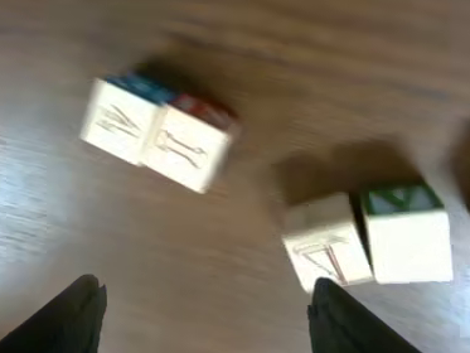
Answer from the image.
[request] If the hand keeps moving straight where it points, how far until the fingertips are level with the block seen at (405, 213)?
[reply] 6.6 cm
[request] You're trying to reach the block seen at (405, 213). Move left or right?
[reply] right
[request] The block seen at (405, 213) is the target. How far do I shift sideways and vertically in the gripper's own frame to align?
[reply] right 8.0 cm, down 2.0 cm
